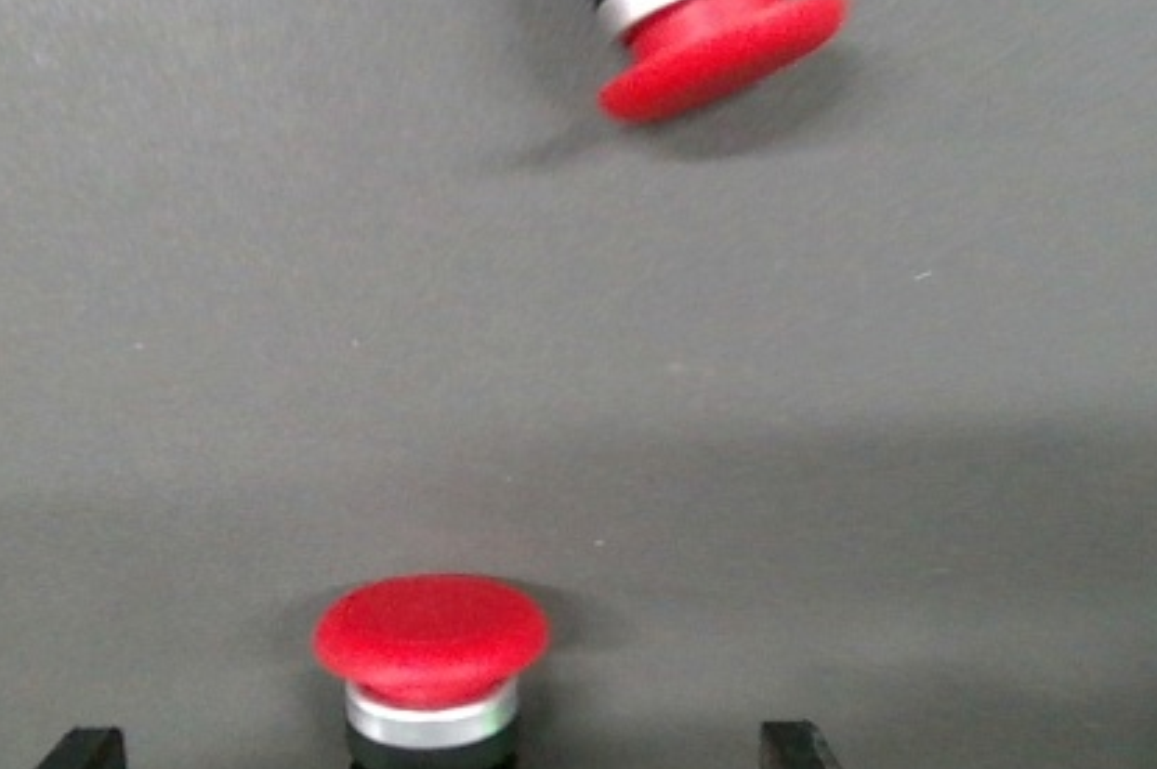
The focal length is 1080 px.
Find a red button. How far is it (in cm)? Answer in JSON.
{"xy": [430, 642], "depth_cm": 17.5}
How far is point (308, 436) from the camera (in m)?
0.197
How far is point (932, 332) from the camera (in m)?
0.189
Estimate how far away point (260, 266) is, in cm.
19.1
